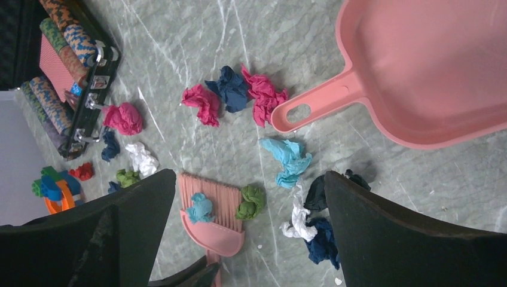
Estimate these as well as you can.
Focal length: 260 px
**Question:** If the image were spun half a turn in its own plane, would the pink dustpan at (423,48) lie to the left or right of the handle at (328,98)?
**Answer:** left

**Question:** If a robot sorting these two by position mixed up its rule and ordered them left-to-right instead of right-to-left, which comes first, the handle or the pink dustpan?
**Answer:** the handle

**Question:** Ranked by vertical place in the image, with rank 1 nearest the top edge, which of the pink dustpan or the handle has the higher-numbered rank?
**Answer:** the handle

